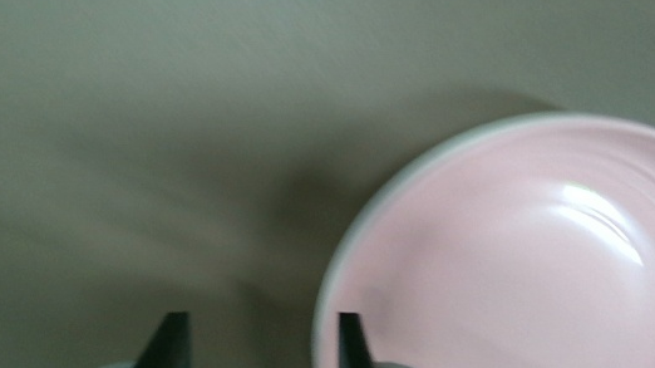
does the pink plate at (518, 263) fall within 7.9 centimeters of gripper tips no
